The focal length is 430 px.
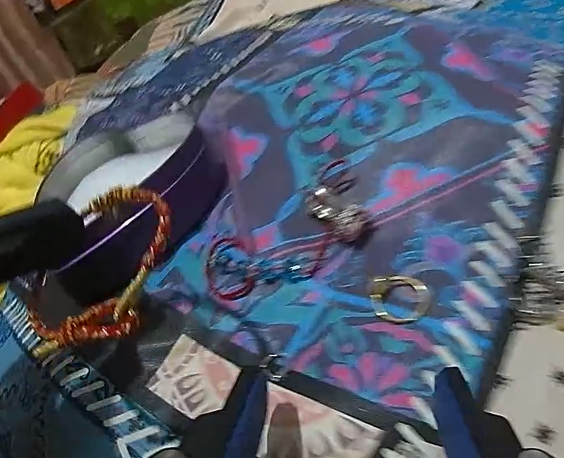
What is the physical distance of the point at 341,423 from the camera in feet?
0.40

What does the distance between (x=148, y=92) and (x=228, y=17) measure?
27.8cm

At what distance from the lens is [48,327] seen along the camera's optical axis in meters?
0.18

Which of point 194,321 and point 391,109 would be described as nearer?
point 194,321

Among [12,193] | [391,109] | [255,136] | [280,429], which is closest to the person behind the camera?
[280,429]

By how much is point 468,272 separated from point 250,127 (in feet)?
0.47

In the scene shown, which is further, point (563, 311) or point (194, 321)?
point (194, 321)

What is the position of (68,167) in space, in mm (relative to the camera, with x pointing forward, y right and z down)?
(231, -127, -39)

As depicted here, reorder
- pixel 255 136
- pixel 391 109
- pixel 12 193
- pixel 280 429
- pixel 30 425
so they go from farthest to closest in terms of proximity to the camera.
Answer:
1. pixel 12 193
2. pixel 255 136
3. pixel 391 109
4. pixel 30 425
5. pixel 280 429

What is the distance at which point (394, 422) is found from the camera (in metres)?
0.12

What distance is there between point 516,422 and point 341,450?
55mm

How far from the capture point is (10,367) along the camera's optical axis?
17.7 centimetres

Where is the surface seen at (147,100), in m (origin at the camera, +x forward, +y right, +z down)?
(0.296, -0.100, -0.095)

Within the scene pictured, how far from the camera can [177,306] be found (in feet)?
0.56

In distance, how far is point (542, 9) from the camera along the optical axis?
0.39m

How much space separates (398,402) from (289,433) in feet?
0.12

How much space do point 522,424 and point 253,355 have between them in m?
0.10

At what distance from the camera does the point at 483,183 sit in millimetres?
166

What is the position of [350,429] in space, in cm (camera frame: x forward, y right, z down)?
(12.0, 2.0, 6.1)

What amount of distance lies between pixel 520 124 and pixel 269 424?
16.3cm

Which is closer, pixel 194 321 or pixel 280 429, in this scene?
pixel 280 429

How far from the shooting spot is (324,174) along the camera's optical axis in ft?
0.65

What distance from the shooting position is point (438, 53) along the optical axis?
0.21 metres
